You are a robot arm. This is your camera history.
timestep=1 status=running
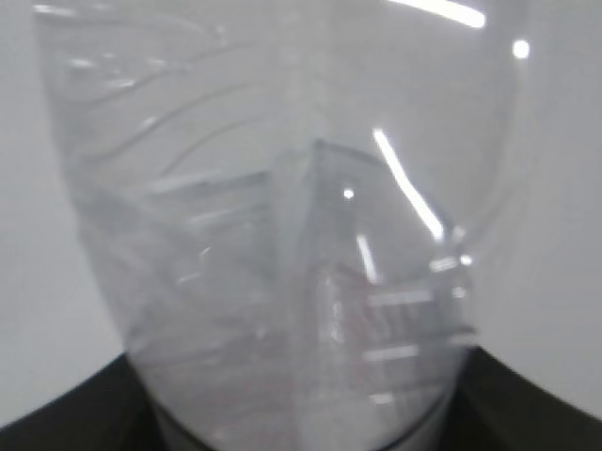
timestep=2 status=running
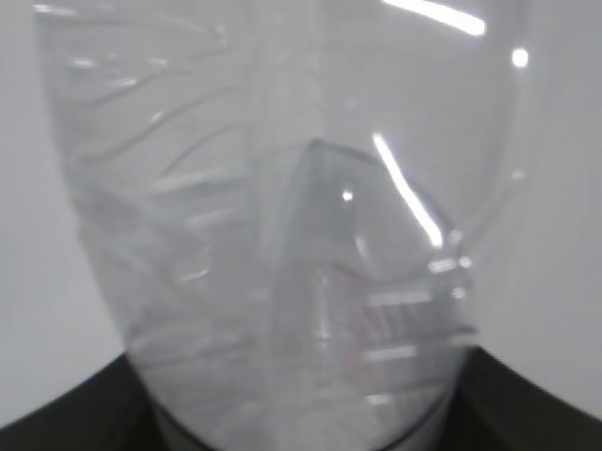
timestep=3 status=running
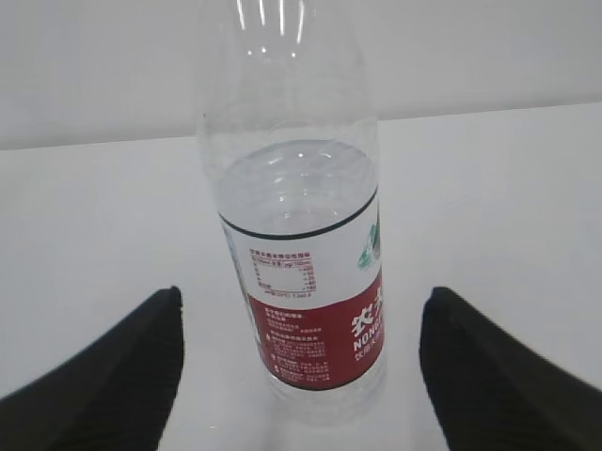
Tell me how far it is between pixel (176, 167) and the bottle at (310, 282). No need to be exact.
~315 millimeters
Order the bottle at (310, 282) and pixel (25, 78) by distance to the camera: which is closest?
the bottle at (310, 282)
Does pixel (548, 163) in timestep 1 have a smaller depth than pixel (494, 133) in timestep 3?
yes
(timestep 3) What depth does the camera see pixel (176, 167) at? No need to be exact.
~449 millimeters
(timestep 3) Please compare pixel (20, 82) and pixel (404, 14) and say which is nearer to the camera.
pixel (404, 14)
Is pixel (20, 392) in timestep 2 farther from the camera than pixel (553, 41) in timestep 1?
no
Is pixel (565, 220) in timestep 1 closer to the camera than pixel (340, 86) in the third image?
yes
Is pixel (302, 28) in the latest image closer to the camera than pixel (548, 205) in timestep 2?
no
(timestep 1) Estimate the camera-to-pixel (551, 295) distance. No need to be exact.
~292 millimeters
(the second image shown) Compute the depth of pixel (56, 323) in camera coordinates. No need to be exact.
~298 millimeters
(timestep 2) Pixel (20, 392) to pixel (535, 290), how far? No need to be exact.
~333 millimeters
